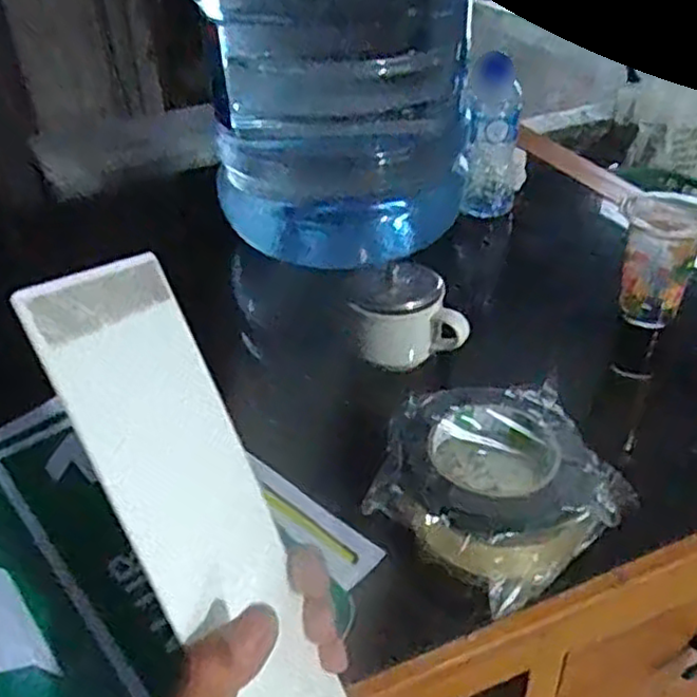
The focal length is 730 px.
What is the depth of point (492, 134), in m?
0.758
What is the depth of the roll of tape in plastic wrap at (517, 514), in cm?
47.0
